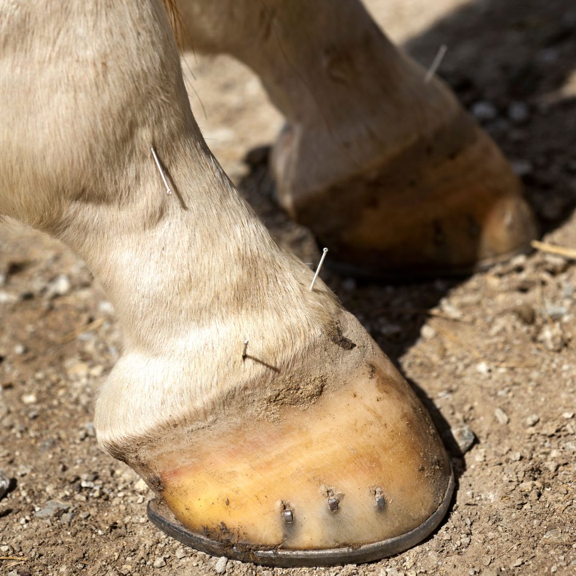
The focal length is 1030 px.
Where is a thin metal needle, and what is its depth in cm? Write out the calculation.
Pixel: (160, 171)
Edges: (152, 146), (170, 193)
Span in the image = √((170 - 152)² + (193 - 146)²) = 50 px
True span ≈ 2.1 cm
Distance = focal length × true span / span in the image = 1030 × 2.1 / 50 = 43.3 cm
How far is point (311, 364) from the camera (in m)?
0.44
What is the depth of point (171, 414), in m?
0.43
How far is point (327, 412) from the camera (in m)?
0.44
